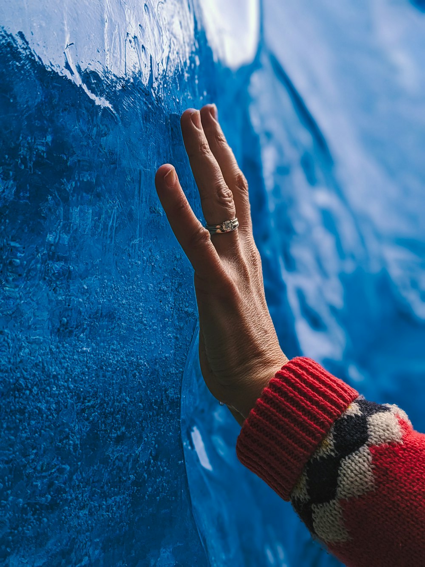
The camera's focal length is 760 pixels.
### Distance of the ribbed sweater cuff at (290, 422) relative to the diamond ring at (223, 226) in inches? Answer in a sentence.
The 3D distance between the diamond ring at (223, 226) and the ribbed sweater cuff at (290, 422) comes to 5.0 inches.

### Where along the depth axis is the ribbed sweater cuff at (290, 422), counting from the camera in inches? Answer in a sentence.
The z-distance from the camera to the ribbed sweater cuff at (290, 422) is 16.4 inches.

### How long is the diamond ring at (223, 226) please in inches? Answer in a sentence.
The estimated length of the diamond ring at (223, 226) is 0.8 inches.

